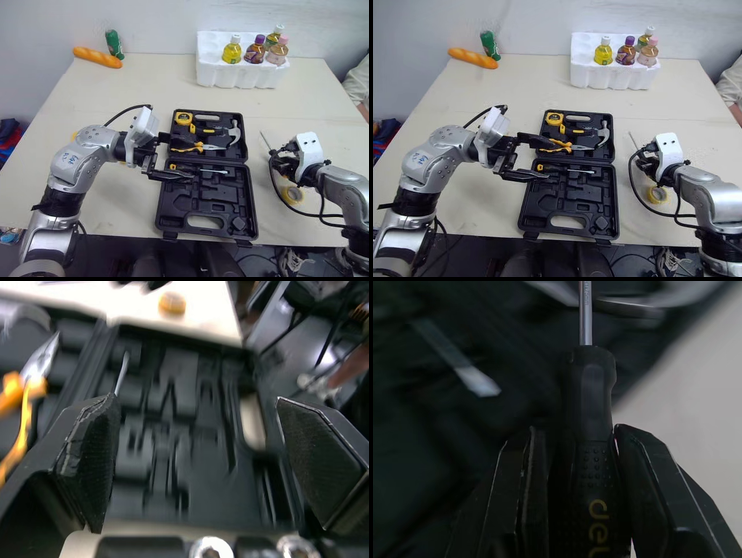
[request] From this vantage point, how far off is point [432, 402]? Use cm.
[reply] 15.8 centimeters.
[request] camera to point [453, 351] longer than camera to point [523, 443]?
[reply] Yes.
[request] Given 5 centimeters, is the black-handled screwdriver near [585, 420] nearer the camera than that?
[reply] No.
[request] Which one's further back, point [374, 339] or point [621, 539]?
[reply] Point [374, 339].
